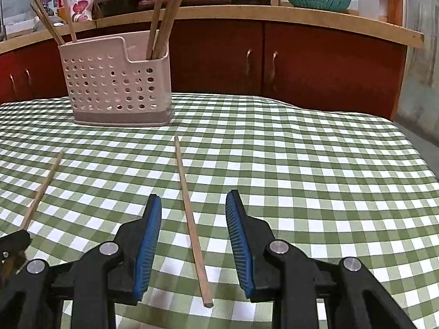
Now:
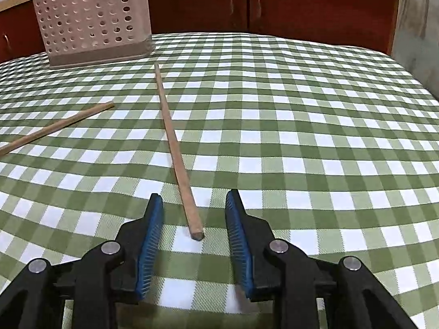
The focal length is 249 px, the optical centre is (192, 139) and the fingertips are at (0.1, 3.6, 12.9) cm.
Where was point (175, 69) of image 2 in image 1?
[193, 144]
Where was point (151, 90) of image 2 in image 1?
[172, 166]
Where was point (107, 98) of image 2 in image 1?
[132, 171]
